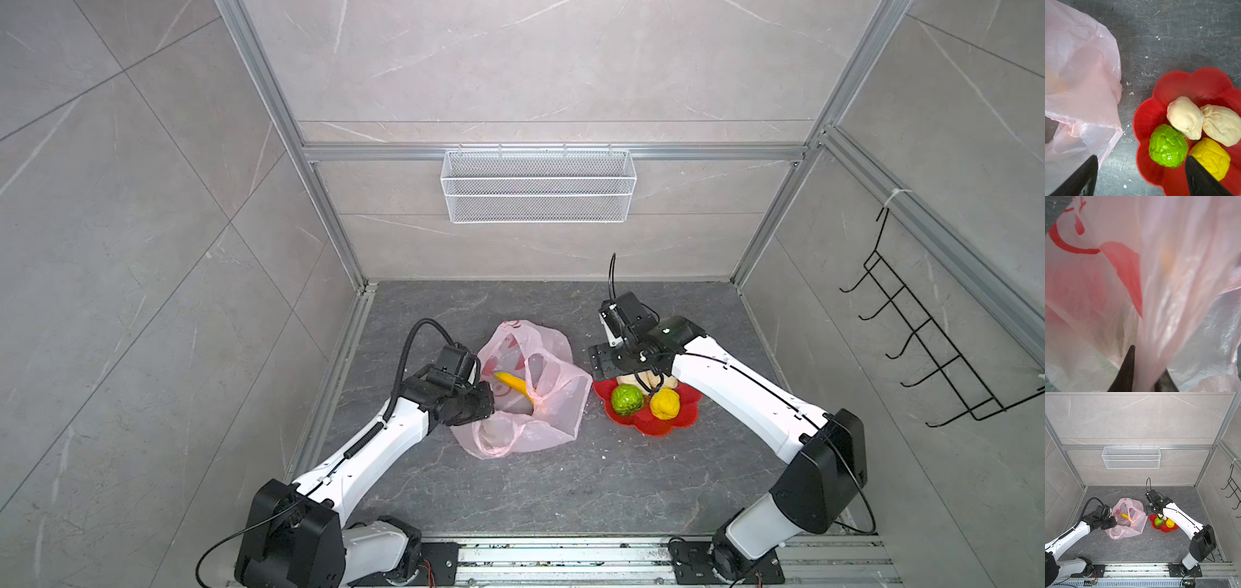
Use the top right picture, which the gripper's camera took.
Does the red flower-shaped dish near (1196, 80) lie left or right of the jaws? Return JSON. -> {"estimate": "right"}
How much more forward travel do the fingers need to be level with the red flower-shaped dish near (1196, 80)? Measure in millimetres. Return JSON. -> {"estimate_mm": 159}
